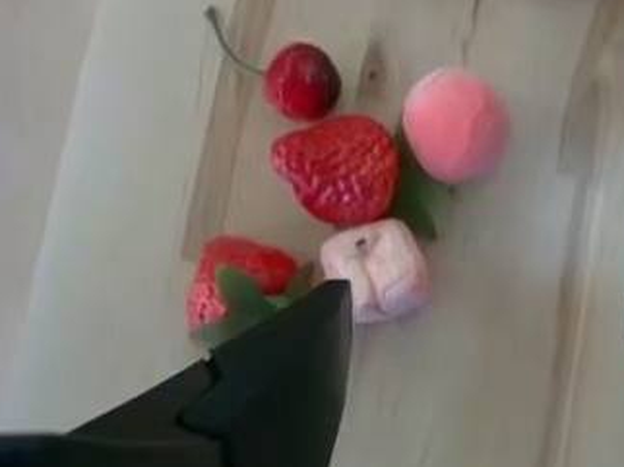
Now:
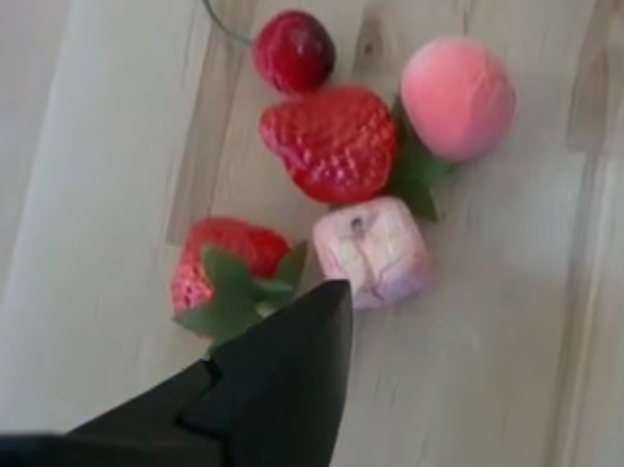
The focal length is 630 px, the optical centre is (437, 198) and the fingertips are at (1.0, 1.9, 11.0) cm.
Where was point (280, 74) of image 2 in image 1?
[289, 104]
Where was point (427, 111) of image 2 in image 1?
[427, 139]
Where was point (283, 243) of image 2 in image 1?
[293, 262]
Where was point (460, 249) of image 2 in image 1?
[458, 264]
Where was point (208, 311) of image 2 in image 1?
[221, 326]
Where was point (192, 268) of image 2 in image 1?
[207, 286]
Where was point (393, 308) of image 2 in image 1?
[395, 322]
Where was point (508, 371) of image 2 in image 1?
[504, 379]
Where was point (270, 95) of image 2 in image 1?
[279, 123]
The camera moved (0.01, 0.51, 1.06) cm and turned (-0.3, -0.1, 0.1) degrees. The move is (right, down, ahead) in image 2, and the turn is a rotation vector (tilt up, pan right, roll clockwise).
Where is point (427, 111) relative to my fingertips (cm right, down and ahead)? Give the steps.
Same point in image 1: (427, 139)
Lens distortion: small
Without the rotation = (427, 139) rotated by (0.3, 0.1, -0.1) degrees = (428, 136)
Parallax in y = 136 - 111 = 25 px
Pixels from centre = 136 - 198 = -62 px
Depth = (focal length × move down - pixels from centre × move ahead) / parallax = (630 × 0.51 - (-62) × 1.06) / 25 = (321.3 - (-65.72)) / 25 = 387.02 / 25 = 15.5 cm
Right of the camera = (x - centre x) × depth / focal length = (427 - 437) × 15.5 / 630 = -0.2 cm
Down from the camera = (y - centre y) × depth / focal length = (111 - 198) × 15.5 / 630 = -2.1 cm
Offset = (right, down, depth) - fingertips = (-0.2, -2.1, 15.5) - (1.0, 1.9, 11.0) = (-1.2, -4.0, 4.5) cm
Between the fingers? no
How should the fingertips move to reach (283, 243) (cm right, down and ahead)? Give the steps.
Same point in image 1: (293, 262)
Lens distortion: small
Without the rotation = (293, 262) rotated by (0.3, 0.1, -0.1) degrees = (294, 259)
Parallax in y = 259 - 243 = 16 px
Pixels from centre = 259 - 198 = 61 px
Depth = (focal length × move down - pixels from centre × move ahead) / parallax = (630 × 0.51 - 61 × 1.06) / 16 = (321.3 - 64.66) / 16 = 256.64 / 16 = 16.0 cm
Right of the camera = (x - centre x) × depth / focal length = (283 - 437) × 16.0 / 630 = -3.9 cm
Down from the camera = (y - centre y) × depth / focal length = (243 - 198) × 16.0 / 630 = 1.1 cm
Offset = (right, down, depth) - fingertips = (-3.9, 1.1, 16.0) - (1.0, 1.9, 11.0) = (-4.9, -0.8, 5.0) cm
Between the fingers? no
